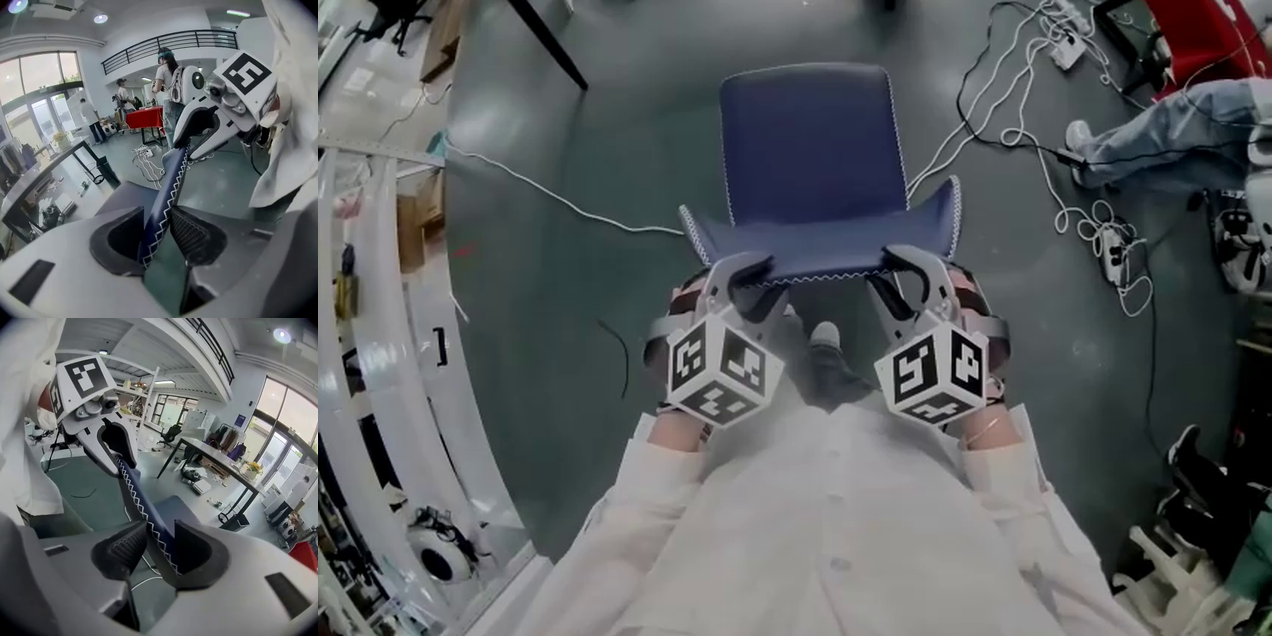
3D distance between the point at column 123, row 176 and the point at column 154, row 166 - 0.50 m
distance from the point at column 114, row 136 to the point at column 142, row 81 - 4.96 m
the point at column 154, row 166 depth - 1.46 m
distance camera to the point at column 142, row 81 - 5.24 m
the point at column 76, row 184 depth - 1.36 m
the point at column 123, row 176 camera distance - 1.37 m
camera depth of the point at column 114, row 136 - 3.15 m
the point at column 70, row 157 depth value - 2.44 m
